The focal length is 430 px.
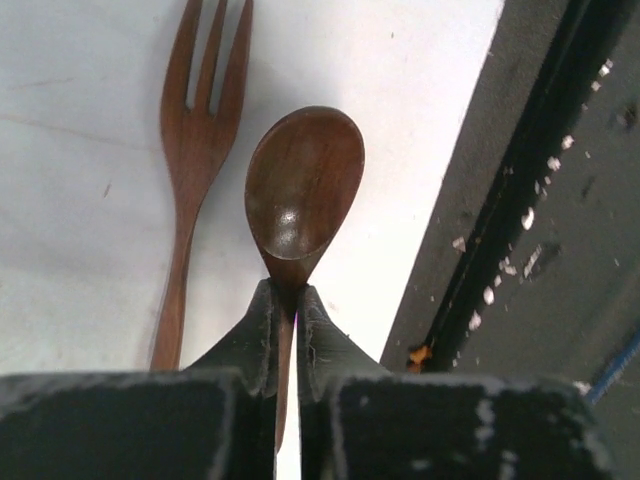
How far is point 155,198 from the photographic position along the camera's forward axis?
0.497 feet

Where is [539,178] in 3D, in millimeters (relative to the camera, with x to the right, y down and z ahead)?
(70, -20, 140)

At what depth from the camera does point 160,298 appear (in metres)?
0.176

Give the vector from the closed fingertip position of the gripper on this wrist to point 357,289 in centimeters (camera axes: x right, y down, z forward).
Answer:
(2.4, 0.1, 1.9)

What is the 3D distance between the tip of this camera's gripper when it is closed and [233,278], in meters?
0.032

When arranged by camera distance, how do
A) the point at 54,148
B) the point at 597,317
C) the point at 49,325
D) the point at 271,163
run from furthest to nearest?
the point at 49,325, the point at 597,317, the point at 54,148, the point at 271,163

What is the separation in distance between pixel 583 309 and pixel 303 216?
11.5cm

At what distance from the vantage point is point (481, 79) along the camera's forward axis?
0.130 meters

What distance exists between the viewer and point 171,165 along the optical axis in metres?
0.138

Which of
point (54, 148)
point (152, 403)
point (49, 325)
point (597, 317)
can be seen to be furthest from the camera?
point (49, 325)

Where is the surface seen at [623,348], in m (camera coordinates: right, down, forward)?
(0.118, 0.042, 0.172)

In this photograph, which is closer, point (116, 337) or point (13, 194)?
point (13, 194)

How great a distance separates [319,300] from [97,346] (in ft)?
0.420

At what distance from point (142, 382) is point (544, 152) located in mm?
139

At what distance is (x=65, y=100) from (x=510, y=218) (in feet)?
0.502

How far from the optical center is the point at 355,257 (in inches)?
6.33

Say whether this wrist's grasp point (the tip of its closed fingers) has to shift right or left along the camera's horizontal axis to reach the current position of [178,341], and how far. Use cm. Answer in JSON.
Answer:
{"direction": "left", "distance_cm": 5.1}

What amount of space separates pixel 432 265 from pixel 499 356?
0.051 meters

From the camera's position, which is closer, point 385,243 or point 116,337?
point 385,243

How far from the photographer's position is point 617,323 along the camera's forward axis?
0.166 m

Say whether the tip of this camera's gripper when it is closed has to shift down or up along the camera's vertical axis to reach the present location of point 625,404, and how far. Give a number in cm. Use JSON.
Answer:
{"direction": "down", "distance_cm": 5.1}

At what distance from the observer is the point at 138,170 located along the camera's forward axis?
5.76 inches

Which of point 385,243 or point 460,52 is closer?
point 460,52

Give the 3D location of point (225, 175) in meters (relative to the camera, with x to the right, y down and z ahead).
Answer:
(-0.032, -0.022, 0.146)

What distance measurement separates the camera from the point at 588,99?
0.414ft

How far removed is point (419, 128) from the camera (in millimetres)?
135

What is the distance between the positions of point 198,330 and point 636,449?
0.671 ft
